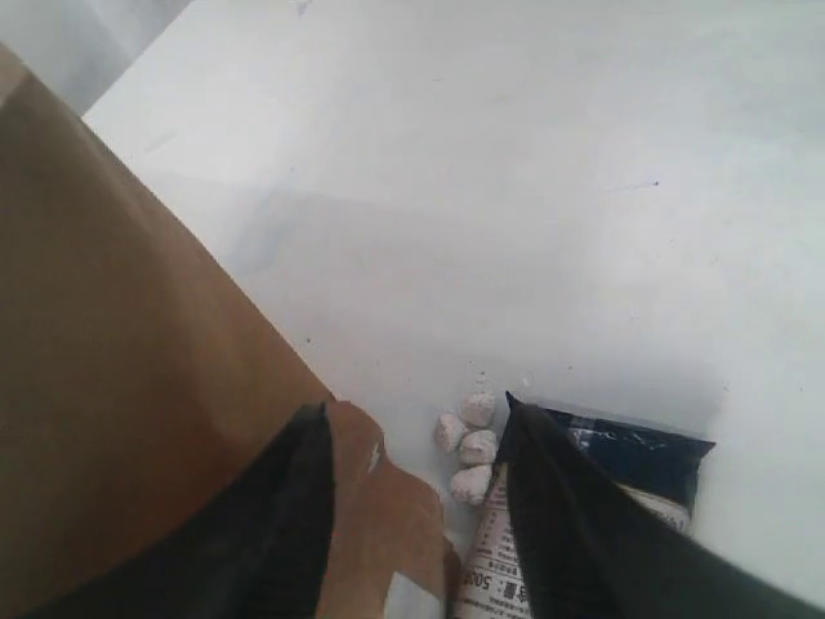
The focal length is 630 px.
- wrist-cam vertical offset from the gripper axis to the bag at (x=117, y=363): 0.5 centimeters up
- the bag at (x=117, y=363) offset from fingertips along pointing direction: 2.6 centimeters
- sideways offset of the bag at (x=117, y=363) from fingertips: 6.7 centimeters left
